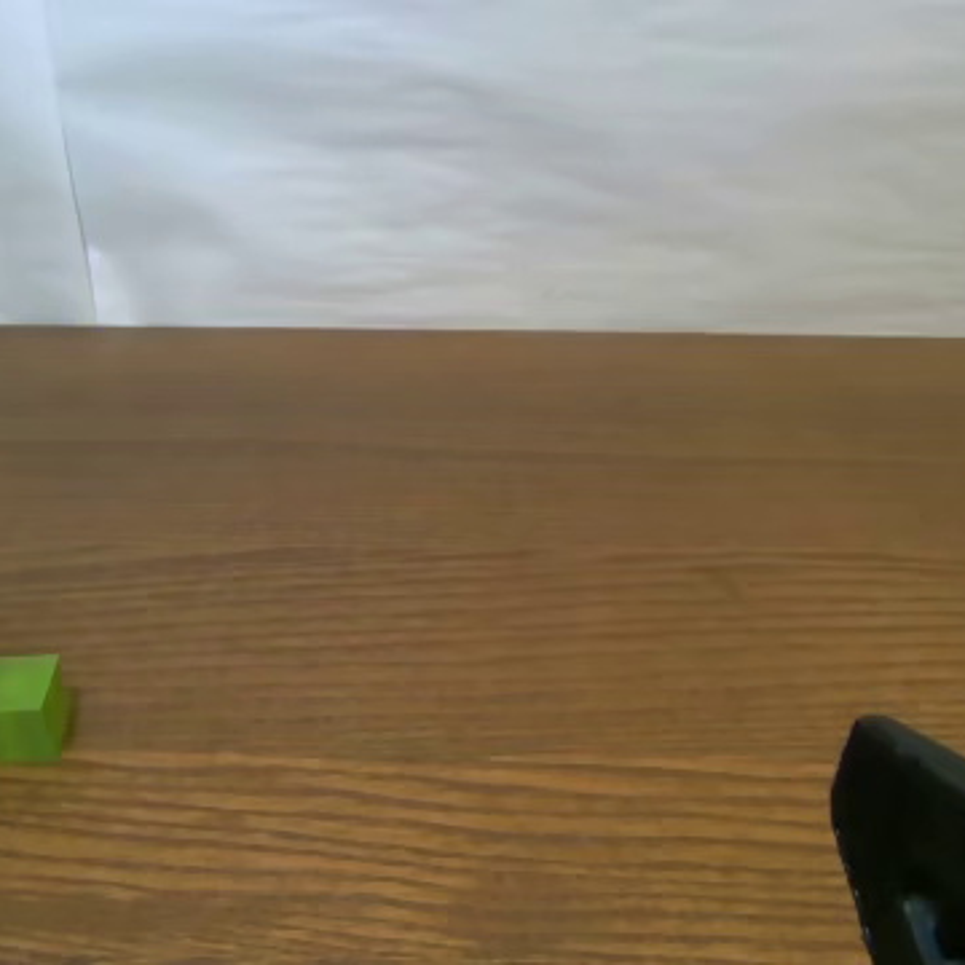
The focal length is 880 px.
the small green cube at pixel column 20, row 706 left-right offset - Left 14.0 cm.
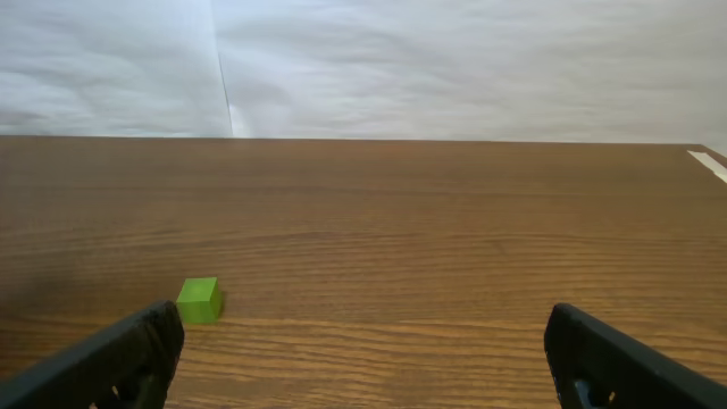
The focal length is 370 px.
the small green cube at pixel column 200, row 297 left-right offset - Left 14.1 cm.
